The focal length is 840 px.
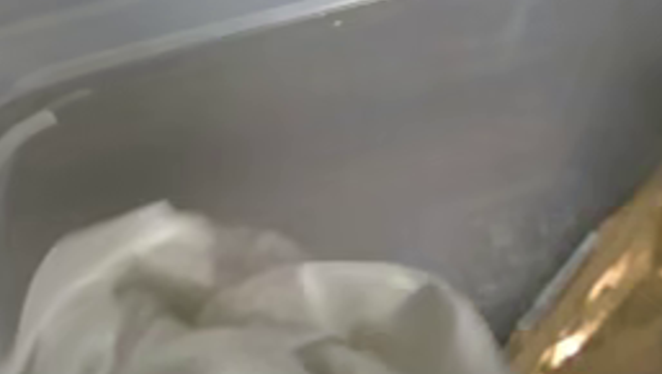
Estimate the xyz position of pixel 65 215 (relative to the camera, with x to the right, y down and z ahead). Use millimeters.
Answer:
(-70, 8, 219)

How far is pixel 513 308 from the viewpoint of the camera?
218mm

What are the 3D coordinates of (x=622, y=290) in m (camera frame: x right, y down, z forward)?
(0.071, 0.025, 0.207)

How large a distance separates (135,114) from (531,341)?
0.390ft

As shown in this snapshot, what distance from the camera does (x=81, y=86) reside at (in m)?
0.223

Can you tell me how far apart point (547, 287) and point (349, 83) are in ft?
0.244

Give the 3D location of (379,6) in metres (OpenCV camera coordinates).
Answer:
(0.013, -0.049, 0.230)

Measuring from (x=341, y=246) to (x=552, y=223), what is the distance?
0.183ft

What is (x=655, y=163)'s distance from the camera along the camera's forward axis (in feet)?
0.739

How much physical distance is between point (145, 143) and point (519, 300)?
10.7 centimetres

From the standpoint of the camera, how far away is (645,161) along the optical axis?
0.225m

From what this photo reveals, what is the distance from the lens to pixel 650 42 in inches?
9.07

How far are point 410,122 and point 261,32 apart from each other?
0.047 meters

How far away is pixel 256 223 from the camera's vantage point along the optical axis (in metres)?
0.220

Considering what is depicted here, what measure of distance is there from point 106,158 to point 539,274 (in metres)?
0.118

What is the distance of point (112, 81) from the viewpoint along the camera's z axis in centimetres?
22.4

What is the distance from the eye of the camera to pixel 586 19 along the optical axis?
0.757ft

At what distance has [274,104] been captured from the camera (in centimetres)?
22.5
